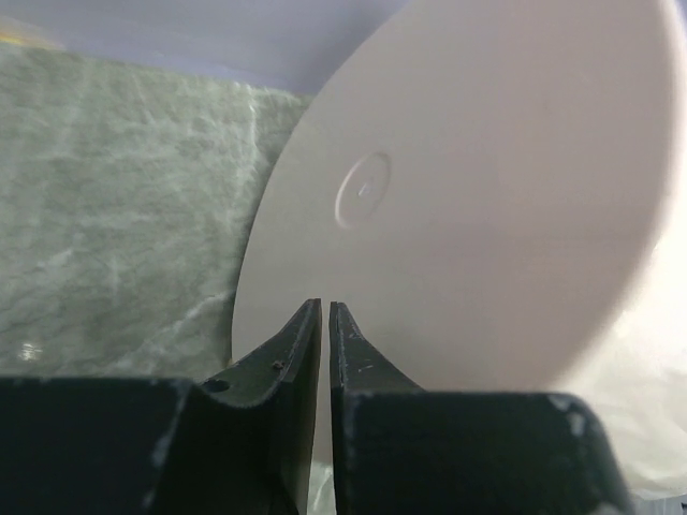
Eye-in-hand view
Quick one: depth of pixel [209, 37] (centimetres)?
About 27.3 centimetres.
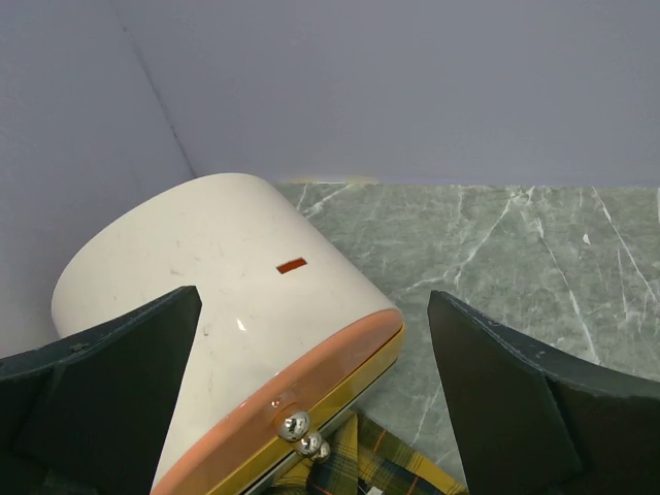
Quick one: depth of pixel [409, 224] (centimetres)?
About 56.3 centimetres.
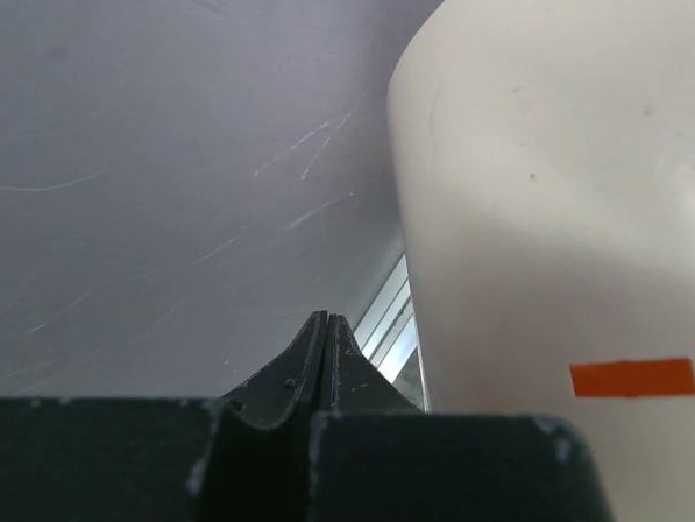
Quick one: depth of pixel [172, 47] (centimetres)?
About 10.4 centimetres.
